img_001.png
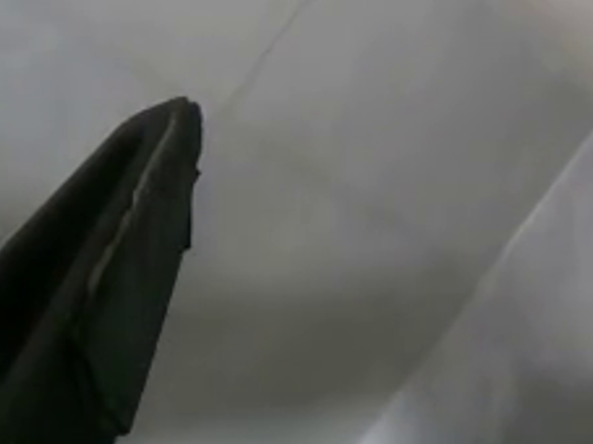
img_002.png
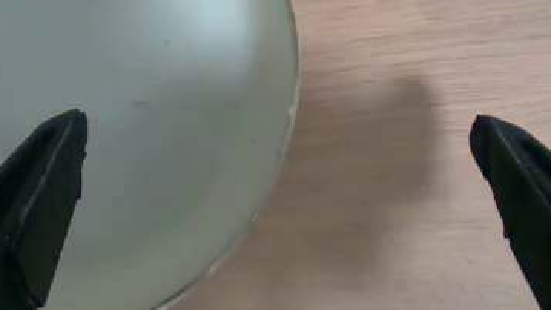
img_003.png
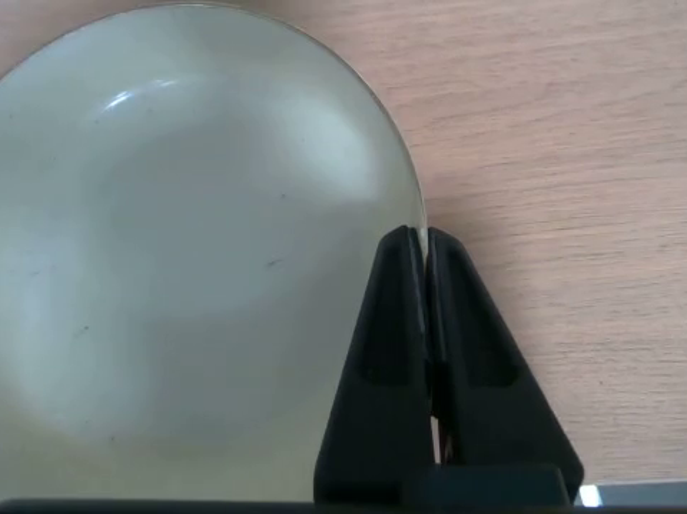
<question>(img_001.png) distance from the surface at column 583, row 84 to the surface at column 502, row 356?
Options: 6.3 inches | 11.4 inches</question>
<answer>11.4 inches</answer>
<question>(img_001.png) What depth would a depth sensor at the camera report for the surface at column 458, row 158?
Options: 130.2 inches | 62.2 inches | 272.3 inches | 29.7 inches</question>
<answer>29.7 inches</answer>
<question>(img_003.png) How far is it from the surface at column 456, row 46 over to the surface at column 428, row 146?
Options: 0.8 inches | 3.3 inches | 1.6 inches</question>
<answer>1.6 inches</answer>
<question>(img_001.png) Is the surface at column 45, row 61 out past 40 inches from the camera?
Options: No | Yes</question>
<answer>No</answer>
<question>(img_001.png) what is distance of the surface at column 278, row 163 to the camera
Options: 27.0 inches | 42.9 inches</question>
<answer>27.0 inches</answer>
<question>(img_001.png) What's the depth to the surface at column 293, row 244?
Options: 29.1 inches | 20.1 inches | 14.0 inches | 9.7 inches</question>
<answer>29.1 inches</answer>
